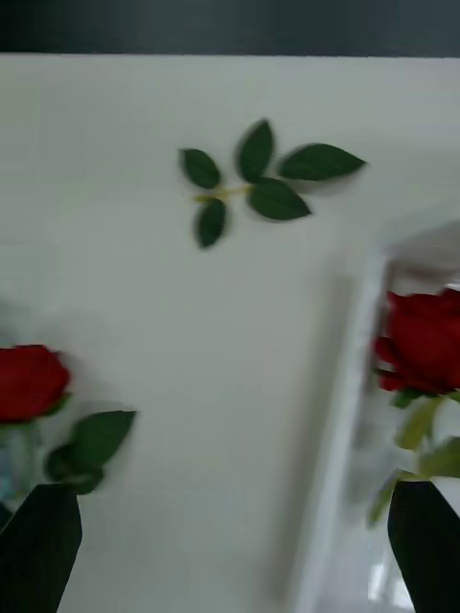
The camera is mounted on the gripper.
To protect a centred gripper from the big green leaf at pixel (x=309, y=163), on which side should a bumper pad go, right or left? Right.
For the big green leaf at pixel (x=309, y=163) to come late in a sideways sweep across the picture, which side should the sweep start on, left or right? Left.
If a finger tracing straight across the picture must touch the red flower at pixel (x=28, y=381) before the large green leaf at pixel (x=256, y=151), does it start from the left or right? Left.
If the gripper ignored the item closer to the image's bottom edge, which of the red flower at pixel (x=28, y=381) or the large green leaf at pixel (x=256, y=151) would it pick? The large green leaf.
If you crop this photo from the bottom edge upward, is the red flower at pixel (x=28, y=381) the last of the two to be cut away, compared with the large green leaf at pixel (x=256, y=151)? No.
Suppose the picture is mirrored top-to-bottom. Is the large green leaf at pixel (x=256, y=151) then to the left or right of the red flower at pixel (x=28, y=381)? Right.
